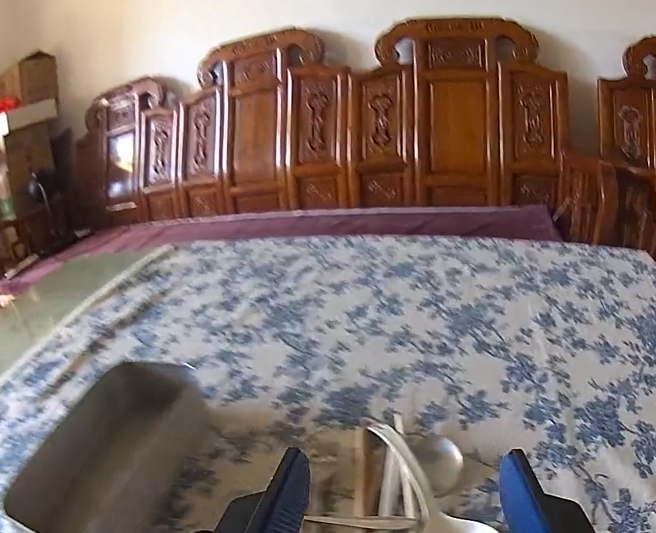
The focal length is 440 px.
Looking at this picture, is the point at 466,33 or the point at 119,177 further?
the point at 119,177

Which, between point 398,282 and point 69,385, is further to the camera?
point 398,282

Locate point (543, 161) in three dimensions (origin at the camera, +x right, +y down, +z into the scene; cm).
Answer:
(64.5, -35.2, 122.9)

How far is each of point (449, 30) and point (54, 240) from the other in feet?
5.91

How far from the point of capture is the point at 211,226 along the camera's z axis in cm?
150.3

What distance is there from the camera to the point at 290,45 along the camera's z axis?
1.45 metres

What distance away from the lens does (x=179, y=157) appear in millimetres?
1694

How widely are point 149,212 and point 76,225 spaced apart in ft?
1.60

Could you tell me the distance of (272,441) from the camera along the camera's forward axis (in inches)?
13.98

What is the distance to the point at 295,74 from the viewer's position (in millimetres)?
1465

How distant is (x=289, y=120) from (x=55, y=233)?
47.00 inches

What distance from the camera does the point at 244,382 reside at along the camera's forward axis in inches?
17.42

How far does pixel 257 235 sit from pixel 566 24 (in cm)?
120.0

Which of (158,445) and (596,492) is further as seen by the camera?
(158,445)

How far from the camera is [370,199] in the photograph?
1.45 metres

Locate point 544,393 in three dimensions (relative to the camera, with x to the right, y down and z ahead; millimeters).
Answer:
(197, 113, 356)

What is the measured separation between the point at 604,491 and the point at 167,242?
141.9 centimetres

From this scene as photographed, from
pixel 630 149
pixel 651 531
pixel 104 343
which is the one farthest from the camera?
pixel 630 149

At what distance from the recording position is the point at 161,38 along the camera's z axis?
1638 mm

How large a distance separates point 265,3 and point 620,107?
1.29m

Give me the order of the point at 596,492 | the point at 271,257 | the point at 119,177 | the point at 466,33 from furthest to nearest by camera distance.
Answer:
the point at 119,177, the point at 466,33, the point at 271,257, the point at 596,492

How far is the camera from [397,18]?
1336 mm

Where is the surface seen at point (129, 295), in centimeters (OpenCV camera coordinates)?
(-35.6, 3.6, 73.1)
